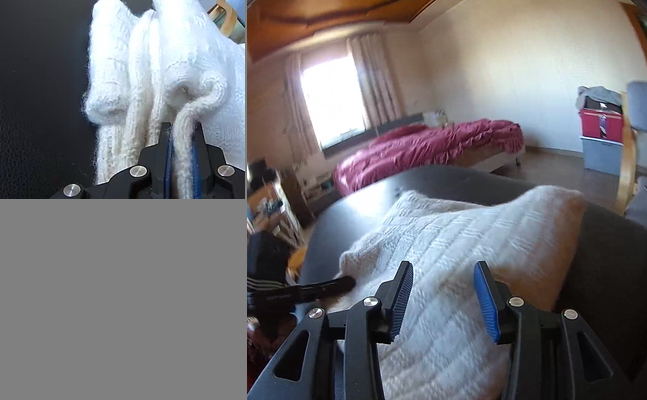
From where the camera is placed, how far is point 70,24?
0.19 metres

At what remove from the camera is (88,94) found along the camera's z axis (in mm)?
153

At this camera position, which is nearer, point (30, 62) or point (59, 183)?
point (59, 183)

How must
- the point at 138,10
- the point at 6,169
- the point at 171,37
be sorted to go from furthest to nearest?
the point at 138,10
the point at 171,37
the point at 6,169

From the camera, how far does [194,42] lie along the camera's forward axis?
0.13 meters

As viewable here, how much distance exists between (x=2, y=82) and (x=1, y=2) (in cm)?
8.2

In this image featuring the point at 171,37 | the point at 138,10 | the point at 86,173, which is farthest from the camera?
the point at 138,10

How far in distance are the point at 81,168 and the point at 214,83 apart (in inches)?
3.84

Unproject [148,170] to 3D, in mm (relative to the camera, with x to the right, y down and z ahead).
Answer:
(10, 31, 90)

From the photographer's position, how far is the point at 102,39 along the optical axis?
175mm

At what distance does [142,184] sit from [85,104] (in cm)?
7.8

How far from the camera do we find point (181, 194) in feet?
0.33

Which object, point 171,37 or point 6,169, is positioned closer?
point 6,169

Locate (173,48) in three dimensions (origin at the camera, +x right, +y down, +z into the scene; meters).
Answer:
(0.034, -0.035, 0.141)

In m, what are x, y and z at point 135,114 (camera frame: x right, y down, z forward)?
(0.008, 0.009, 0.137)

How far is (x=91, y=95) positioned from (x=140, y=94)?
3.3cm

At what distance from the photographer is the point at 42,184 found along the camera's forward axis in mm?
101

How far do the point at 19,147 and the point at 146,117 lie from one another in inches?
3.15

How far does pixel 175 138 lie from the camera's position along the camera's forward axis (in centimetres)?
11.7

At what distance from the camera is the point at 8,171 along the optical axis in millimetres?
93

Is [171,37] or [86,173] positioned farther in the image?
[171,37]

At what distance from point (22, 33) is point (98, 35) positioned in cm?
6.6

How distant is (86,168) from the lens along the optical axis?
12.1cm
